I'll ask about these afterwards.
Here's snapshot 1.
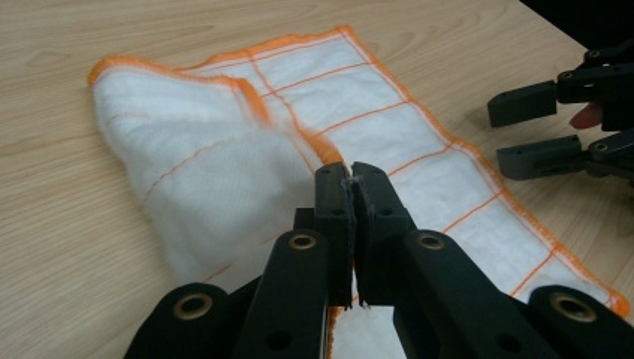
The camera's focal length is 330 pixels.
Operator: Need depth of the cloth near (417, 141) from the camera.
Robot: 8.6 inches.
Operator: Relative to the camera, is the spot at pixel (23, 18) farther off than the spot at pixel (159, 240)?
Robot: Yes.
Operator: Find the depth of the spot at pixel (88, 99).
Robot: 7.0 inches.
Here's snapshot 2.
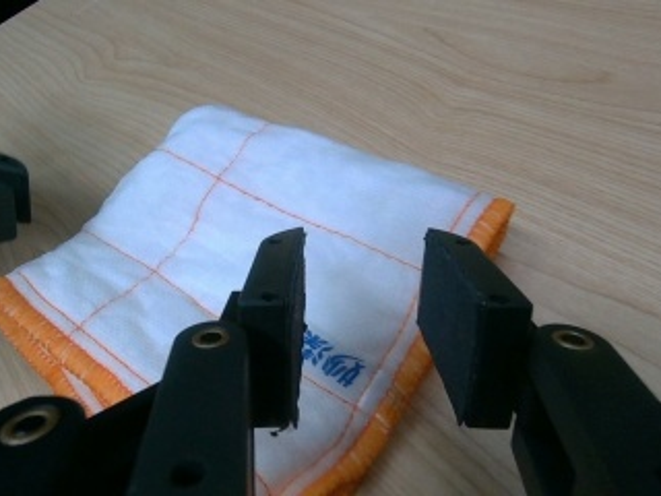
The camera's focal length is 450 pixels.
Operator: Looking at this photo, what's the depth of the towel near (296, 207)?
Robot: 6.5 inches.
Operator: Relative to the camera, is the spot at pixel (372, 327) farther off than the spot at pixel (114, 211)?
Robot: No.
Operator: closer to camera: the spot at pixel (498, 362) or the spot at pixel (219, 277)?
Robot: The spot at pixel (498, 362).
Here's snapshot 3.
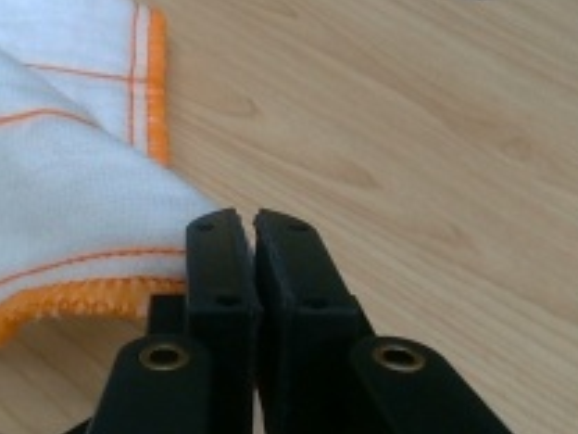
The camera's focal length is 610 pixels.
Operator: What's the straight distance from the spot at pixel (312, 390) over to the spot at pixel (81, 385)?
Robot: 3.6 inches.
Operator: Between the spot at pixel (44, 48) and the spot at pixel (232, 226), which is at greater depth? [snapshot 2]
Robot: The spot at pixel (44, 48).
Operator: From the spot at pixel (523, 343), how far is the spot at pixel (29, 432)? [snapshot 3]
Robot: 5.9 inches.
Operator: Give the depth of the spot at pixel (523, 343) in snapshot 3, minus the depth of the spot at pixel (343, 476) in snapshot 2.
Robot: 2.9 inches.
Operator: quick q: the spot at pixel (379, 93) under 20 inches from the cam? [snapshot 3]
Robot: Yes.
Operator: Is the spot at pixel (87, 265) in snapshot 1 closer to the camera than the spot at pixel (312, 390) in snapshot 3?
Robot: No.
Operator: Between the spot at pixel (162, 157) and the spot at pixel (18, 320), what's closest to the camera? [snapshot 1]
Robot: The spot at pixel (18, 320).
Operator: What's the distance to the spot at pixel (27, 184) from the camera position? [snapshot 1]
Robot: 5.7 inches.
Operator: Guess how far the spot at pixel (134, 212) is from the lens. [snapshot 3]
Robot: 5.4 inches.
